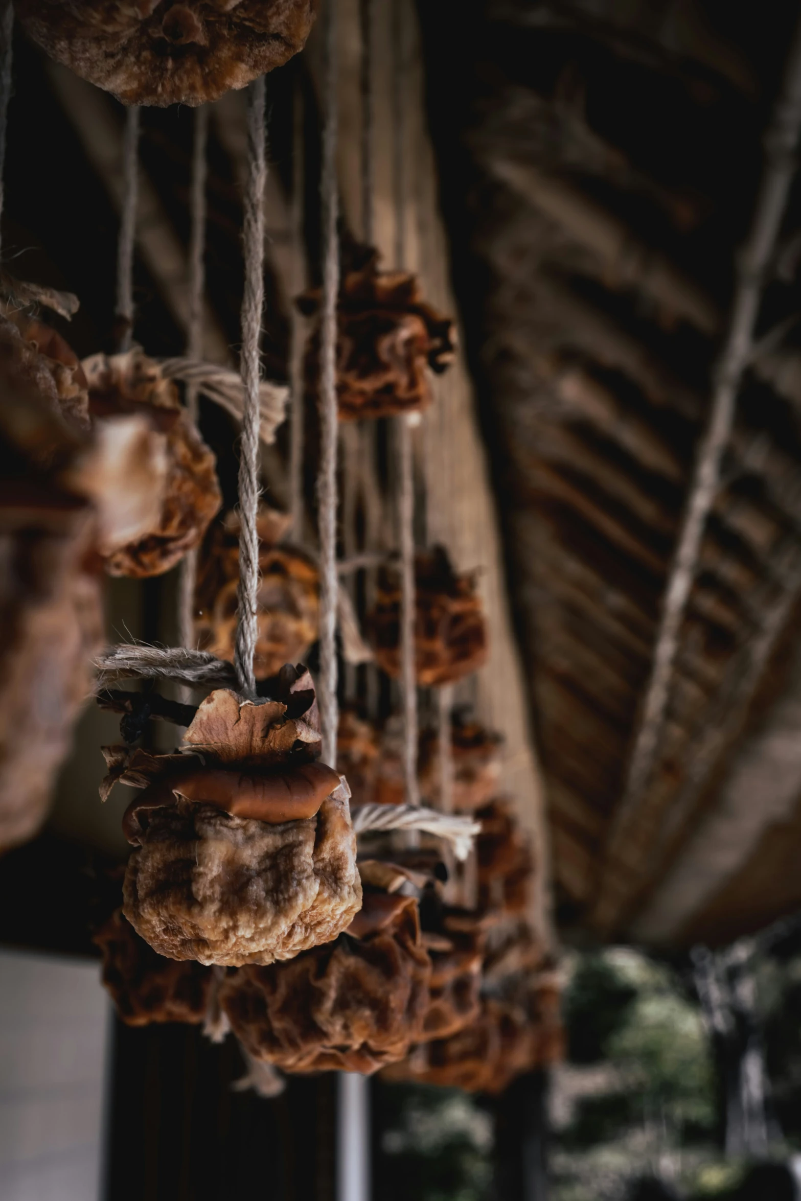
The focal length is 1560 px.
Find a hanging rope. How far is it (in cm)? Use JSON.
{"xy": [253, 383], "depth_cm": 35.3}
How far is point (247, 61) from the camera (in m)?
0.342
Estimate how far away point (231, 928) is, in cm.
31.9
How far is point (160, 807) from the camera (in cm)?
32.8
